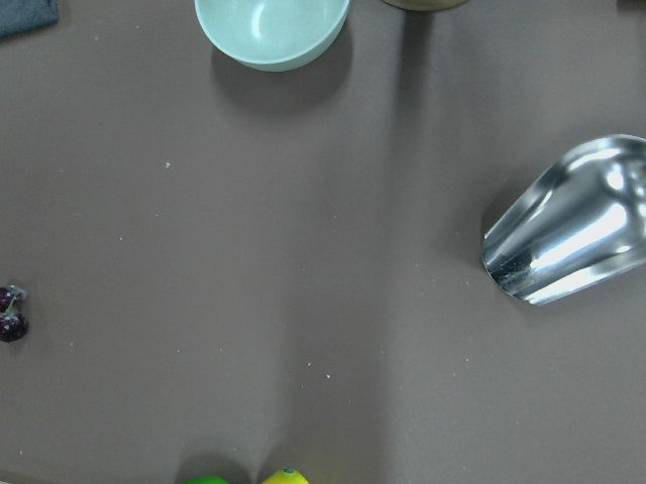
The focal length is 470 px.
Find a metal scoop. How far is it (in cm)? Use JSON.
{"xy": [572, 232], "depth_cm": 35.8}
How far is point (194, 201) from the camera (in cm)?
44.0
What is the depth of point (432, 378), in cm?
39.1
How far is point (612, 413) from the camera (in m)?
0.366
